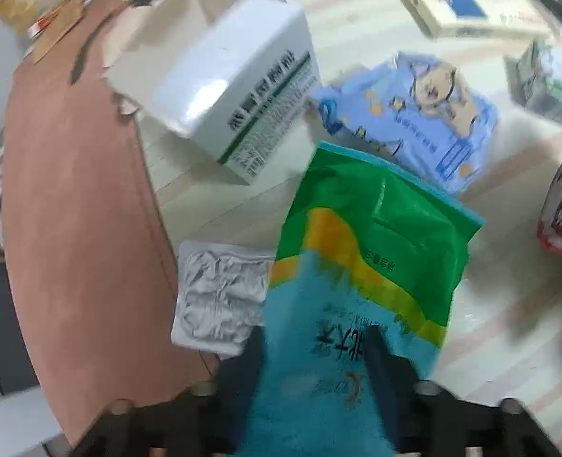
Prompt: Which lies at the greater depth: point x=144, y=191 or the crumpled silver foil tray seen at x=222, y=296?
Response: point x=144, y=191

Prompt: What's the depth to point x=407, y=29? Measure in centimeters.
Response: about 25.6 cm

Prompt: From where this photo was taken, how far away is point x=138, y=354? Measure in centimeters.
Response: about 28.8 cm

